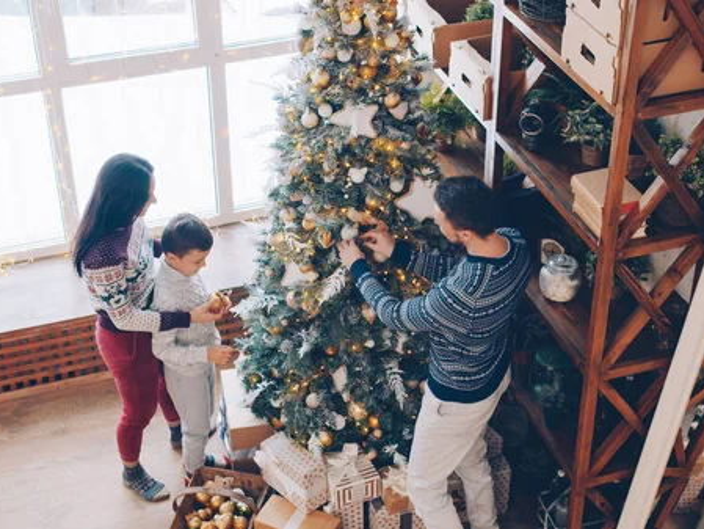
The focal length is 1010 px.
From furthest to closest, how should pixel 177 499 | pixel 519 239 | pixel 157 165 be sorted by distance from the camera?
pixel 157 165 > pixel 177 499 > pixel 519 239

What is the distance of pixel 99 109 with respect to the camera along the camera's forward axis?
14.8ft

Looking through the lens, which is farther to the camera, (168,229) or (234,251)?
(234,251)

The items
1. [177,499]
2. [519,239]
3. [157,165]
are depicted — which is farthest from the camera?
[157,165]

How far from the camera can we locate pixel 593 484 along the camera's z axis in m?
3.41

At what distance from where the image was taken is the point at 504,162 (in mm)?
3841

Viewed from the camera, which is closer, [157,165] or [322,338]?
[322,338]

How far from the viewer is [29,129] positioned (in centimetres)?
444

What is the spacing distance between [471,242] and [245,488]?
1.42 m

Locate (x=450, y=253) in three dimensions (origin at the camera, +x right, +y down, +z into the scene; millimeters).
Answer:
(342, -38, 3522)

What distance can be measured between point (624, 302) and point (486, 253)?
1.79ft

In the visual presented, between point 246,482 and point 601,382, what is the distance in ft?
4.71

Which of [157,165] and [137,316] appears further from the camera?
[157,165]

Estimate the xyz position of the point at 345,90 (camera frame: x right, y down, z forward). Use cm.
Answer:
(-2, -55, 319)

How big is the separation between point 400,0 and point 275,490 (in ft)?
6.74

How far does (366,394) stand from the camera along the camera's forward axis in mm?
3658

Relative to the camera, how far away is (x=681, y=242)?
9.60ft

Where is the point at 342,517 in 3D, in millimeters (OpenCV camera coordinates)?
(-35, 925, 3717)

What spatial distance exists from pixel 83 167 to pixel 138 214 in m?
1.21

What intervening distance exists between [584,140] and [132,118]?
7.39 ft

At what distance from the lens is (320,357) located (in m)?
3.68

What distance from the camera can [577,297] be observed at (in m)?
3.43

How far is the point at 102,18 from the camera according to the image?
4306 millimetres
